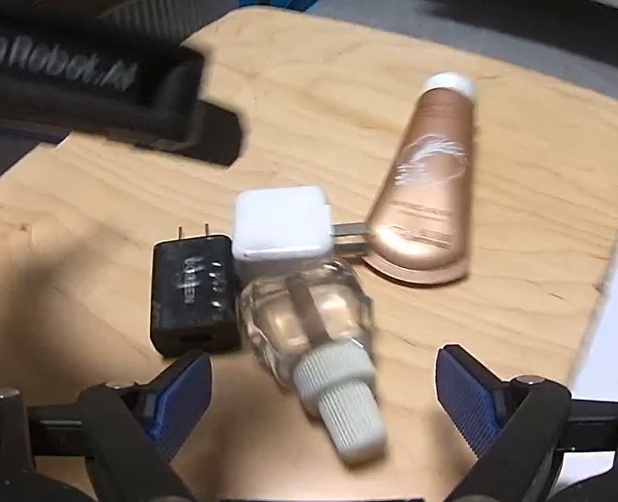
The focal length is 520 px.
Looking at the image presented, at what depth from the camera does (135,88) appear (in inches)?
3.37

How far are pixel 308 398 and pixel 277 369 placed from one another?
0.066 ft

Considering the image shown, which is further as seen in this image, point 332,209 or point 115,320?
point 332,209

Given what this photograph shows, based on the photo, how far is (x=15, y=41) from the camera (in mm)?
69

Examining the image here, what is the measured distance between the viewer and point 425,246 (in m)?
0.22

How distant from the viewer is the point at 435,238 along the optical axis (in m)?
0.22

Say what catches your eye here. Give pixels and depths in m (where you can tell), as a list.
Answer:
- black charger (192, 302): 0.197 m
- bronze tube (425, 182): 0.236 m
- clear bottle (309, 337)

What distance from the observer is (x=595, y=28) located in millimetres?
1191

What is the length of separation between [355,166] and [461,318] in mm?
105

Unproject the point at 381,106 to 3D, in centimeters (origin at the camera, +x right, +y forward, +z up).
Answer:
(4.4, 31.3, 8.9)

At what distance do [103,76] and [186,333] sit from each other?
0.419 feet

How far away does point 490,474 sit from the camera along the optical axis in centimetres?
6.4

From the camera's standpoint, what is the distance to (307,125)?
301 millimetres

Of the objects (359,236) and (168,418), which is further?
(359,236)

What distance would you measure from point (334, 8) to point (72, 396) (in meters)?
1.28

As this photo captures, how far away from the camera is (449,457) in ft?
0.56

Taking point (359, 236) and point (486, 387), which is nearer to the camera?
point (486, 387)

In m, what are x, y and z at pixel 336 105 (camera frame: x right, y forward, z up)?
(0.017, 0.315, 0.089)
